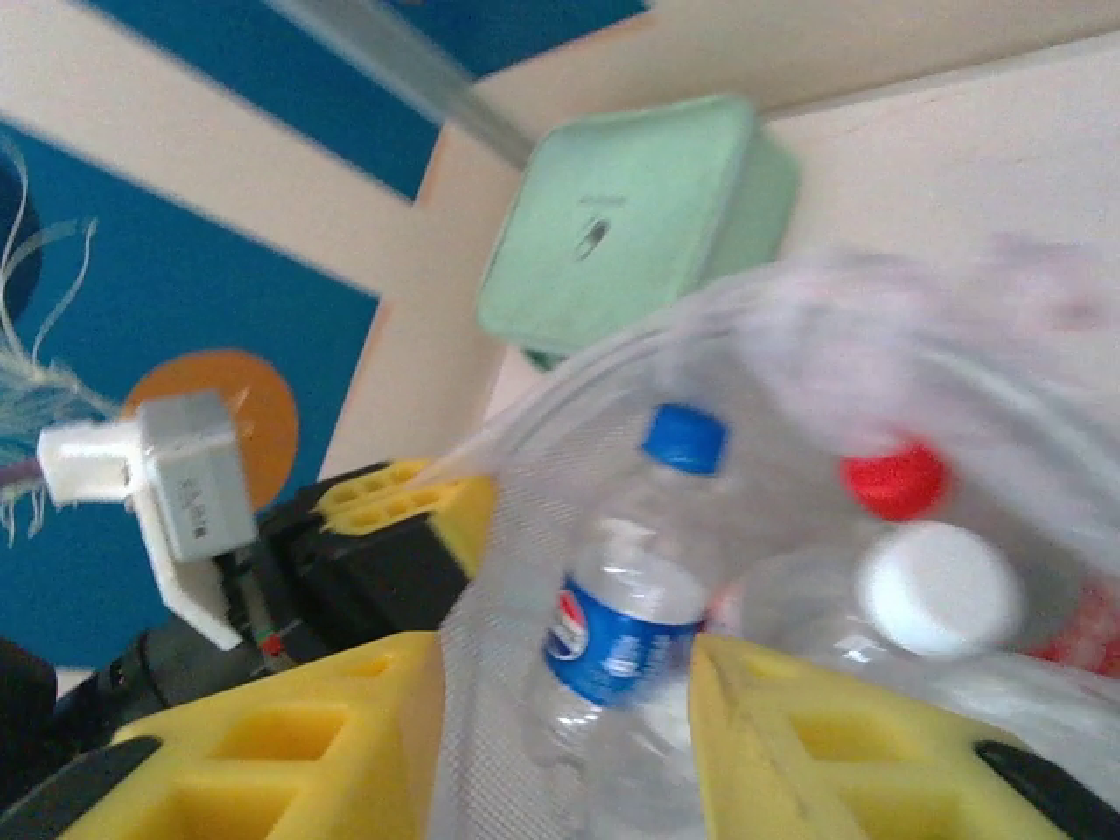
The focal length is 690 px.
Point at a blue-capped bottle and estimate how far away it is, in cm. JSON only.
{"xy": [643, 576], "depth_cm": 25.3}
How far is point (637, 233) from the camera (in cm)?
54.5
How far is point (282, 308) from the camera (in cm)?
66.5
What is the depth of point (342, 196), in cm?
69.2
